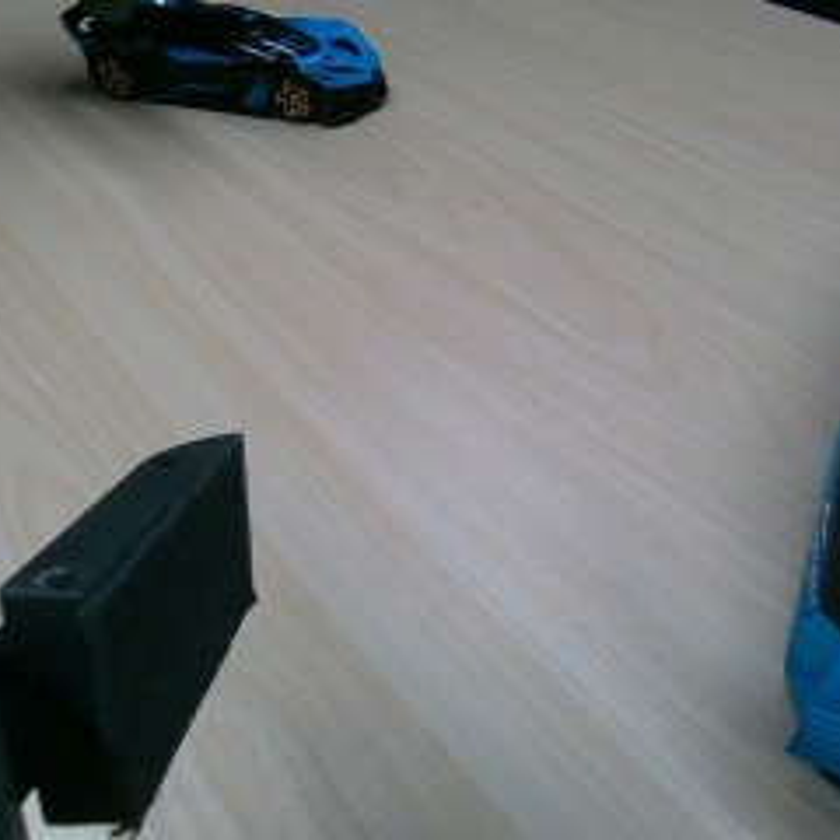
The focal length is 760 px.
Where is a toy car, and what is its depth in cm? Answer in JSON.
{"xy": [222, 57], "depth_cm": 34.6}
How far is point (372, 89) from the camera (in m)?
0.361
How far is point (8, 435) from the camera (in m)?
0.211
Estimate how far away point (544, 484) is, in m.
0.206
